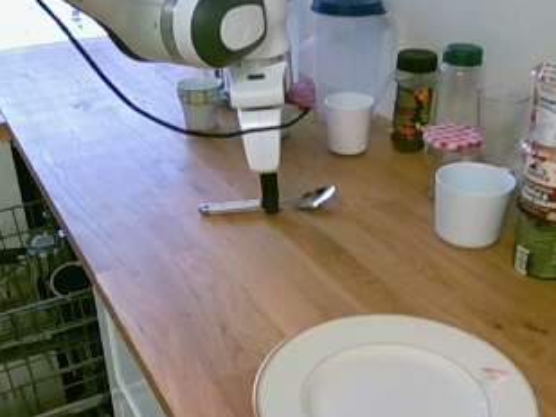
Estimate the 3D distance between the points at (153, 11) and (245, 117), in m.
0.15
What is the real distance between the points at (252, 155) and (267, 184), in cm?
9.6
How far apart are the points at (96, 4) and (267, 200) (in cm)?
32.7
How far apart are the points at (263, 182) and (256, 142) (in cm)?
10.4
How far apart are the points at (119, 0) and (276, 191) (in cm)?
30.5
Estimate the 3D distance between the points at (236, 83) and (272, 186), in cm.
15.6
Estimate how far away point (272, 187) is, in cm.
92.7
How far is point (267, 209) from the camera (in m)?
0.95
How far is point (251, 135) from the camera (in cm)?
82.0
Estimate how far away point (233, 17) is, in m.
0.74
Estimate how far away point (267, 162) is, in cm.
83.5
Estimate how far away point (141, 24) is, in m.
0.77
